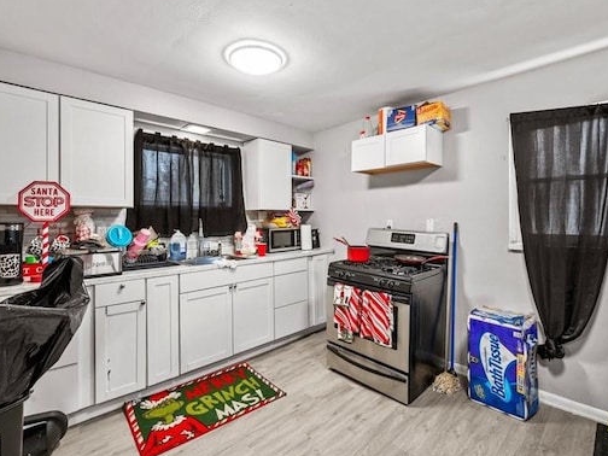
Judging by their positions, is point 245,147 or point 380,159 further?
point 245,147

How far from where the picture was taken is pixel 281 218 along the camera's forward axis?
3662 millimetres

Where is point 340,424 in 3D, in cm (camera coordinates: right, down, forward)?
(25, 132, 209)

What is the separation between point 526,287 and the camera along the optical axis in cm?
231

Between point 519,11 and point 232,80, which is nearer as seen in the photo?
point 519,11

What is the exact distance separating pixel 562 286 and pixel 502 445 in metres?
1.10

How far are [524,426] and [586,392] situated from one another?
1.70ft

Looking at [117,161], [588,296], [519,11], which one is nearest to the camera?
[519,11]

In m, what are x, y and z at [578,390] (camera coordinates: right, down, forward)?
(1.90, 1.12, 2.10)

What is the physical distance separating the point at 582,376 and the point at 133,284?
321 cm

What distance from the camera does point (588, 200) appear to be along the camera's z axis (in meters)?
1.97

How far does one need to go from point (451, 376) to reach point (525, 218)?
1.36 m

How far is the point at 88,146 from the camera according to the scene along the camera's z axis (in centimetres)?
233

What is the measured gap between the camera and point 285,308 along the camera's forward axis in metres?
3.31

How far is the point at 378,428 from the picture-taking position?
2.04m

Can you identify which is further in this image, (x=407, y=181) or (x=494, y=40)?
(x=407, y=181)

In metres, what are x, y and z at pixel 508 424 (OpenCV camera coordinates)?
(1.36, 1.30, 2.03)

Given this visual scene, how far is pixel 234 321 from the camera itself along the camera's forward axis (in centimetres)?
290

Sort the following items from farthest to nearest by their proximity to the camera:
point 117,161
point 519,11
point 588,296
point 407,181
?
point 407,181
point 117,161
point 588,296
point 519,11

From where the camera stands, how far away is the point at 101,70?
2328 millimetres

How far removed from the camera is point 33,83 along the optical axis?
7.00 feet

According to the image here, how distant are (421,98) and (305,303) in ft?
7.91

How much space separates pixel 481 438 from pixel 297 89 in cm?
285
